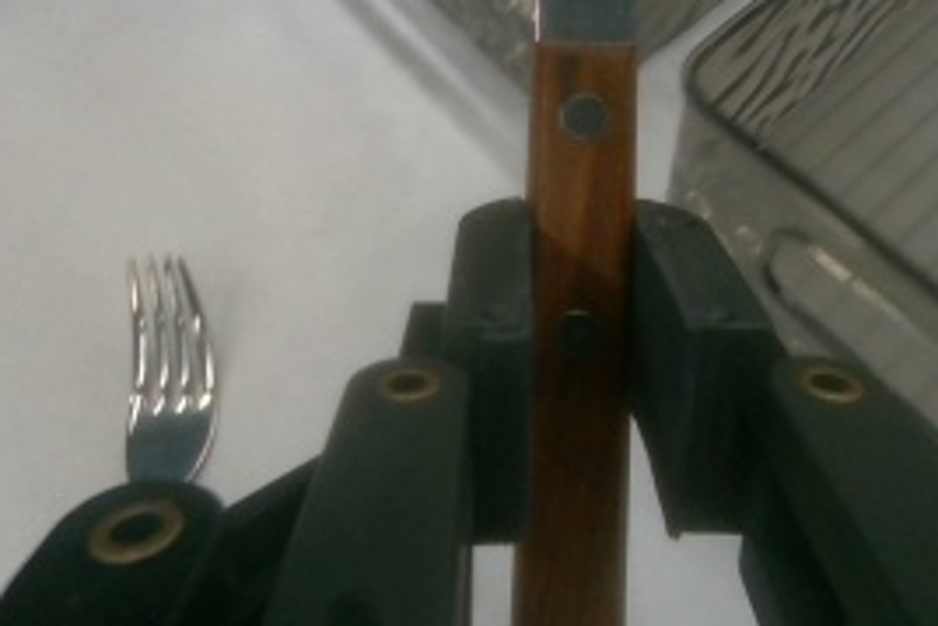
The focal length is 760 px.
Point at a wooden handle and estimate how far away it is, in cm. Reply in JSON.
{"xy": [579, 190], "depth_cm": 8.3}
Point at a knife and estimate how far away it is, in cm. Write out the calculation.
Location: (589, 316)
Opposite edges: (533, 208), (631, 211)
Span in the image = sqrt((631 - 533)^2 + (211 - 208)^2) = 98 px
True span: about 1.1 cm
Depth = focal length * true span / span in the image = 760 * 1.1 / 98 = 8.5 cm
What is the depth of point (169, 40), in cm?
26.7
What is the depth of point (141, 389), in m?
0.212
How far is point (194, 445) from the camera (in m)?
0.205
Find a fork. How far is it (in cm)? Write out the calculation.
Location: (173, 389)
Opposite edges: (135, 368), (212, 369)
Span in the image = sqrt((212 - 135)^2 + (369 - 368)^2) = 77 px
True span: about 2.3 cm
Depth = focal length * true span / span in the image = 760 * 2.3 / 77 = 22.7 cm
